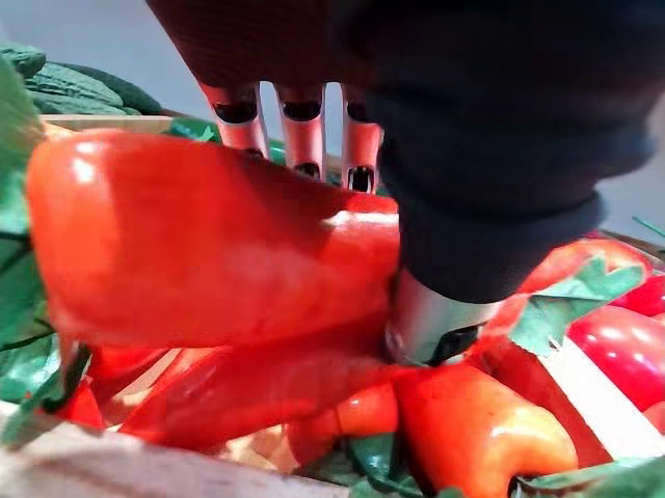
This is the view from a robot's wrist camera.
In this picture, how far from the camera is pixel (327, 328) in mm? -> 88 mm
In this picture, how far from the camera is pixel (392, 215) in mm? -> 91 mm
In this picture, how far from the camera is pixel (176, 189) in mm? -> 71 mm
